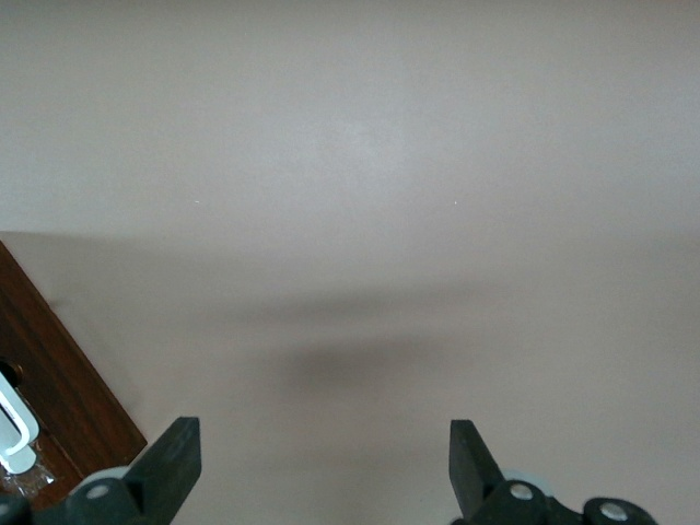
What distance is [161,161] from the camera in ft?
1.779

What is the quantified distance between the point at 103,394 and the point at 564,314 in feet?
2.110

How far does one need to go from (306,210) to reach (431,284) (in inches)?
7.59

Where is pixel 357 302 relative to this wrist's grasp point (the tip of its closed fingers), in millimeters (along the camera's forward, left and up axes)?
(412, -18, 6)

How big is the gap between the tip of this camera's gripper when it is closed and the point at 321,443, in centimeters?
49.5

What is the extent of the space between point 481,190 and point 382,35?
22.8 cm

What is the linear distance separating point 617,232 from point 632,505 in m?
0.549

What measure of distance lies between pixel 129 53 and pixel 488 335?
587 millimetres

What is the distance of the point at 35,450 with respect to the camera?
45.4cm

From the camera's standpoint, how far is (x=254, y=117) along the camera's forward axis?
532mm

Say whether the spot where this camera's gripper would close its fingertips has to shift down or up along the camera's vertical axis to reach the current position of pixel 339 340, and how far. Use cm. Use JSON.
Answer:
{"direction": "down", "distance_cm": 4.7}

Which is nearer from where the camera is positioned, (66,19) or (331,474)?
(66,19)

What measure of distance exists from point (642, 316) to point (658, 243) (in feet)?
0.333

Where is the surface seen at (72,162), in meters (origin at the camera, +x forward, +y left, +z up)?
(0.543, 0.361, 0.136)

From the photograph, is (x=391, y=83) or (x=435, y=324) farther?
(x=435, y=324)

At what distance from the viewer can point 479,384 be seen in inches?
23.47

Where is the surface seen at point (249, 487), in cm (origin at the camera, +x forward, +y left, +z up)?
(62.8, 15.3, -32.6)

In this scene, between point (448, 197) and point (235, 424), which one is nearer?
point (448, 197)

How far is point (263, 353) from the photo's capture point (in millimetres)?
590

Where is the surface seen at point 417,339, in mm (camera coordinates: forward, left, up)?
(585, -88, -98)

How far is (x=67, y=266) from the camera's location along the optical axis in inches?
22.37

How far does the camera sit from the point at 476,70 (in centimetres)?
52.0

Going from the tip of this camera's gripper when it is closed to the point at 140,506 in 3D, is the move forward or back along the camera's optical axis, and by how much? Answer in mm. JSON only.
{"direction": "back", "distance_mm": 56}

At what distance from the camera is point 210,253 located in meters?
0.564

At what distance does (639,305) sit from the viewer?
57.4cm
